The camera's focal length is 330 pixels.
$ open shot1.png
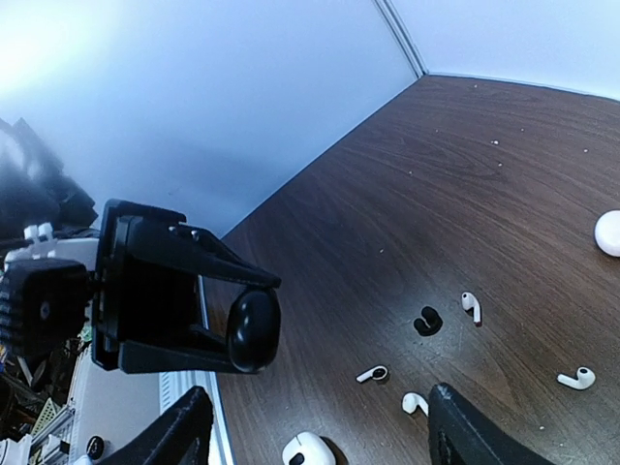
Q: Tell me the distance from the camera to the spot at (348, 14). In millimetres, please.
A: 657
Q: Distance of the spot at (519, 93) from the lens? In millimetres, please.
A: 460
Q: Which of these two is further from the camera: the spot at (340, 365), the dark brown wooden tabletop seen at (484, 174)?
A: dark brown wooden tabletop seen at (484, 174)
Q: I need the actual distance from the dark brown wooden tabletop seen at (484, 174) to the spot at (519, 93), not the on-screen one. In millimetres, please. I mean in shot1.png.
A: 220
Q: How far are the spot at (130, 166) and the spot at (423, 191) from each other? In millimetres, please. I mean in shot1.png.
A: 592
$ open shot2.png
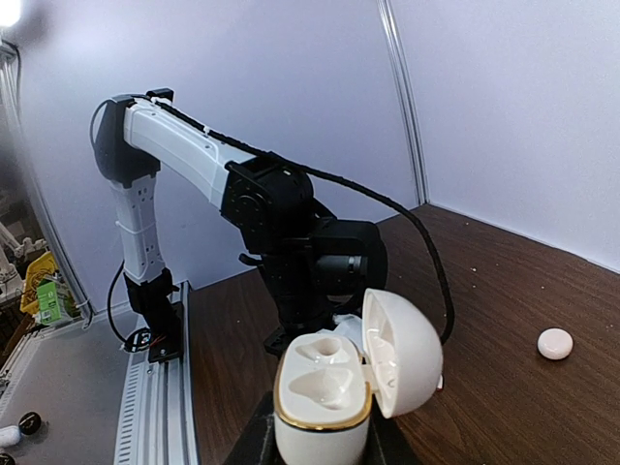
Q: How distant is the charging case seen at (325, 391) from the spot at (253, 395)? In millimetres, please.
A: 391
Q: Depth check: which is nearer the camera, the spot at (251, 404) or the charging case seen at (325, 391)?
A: charging case seen at (325, 391)
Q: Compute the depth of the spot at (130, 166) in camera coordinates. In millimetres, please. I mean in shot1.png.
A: 631
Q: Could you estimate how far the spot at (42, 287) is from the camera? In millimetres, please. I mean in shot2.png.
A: 683
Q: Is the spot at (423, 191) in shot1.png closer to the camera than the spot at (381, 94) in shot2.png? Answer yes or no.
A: Yes
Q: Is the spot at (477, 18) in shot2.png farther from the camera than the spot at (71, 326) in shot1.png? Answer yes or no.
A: Yes
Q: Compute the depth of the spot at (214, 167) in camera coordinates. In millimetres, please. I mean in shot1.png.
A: 703
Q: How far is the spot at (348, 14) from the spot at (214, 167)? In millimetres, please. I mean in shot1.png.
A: 479
